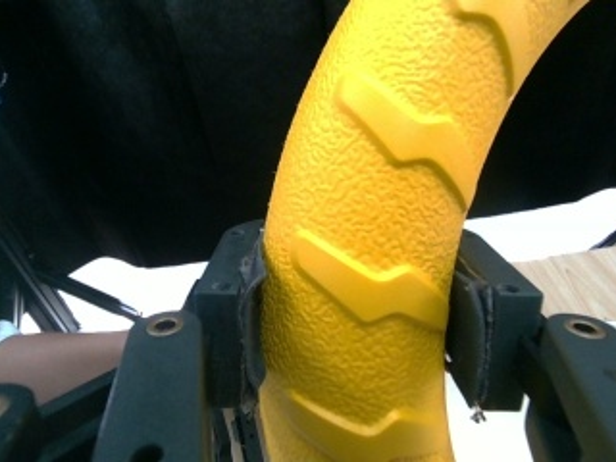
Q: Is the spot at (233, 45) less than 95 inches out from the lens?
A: yep
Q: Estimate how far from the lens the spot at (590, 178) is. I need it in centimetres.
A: about 131.4 centimetres
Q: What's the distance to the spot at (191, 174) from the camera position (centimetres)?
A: about 125.4 centimetres
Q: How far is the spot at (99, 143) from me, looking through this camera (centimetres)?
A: about 120.7 centimetres
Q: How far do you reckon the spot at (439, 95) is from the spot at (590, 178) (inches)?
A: about 60.1 inches
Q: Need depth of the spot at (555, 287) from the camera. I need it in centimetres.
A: about 44.5 centimetres
